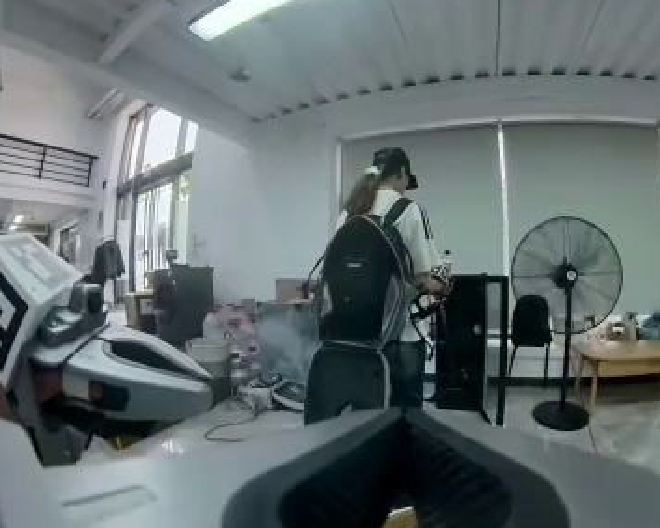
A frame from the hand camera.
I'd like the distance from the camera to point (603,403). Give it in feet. 4.4ft
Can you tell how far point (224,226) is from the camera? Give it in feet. 12.3ft
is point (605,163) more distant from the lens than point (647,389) yes
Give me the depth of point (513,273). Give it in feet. 5.0ft
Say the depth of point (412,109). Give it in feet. 8.1ft
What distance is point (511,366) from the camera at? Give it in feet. 6.7ft
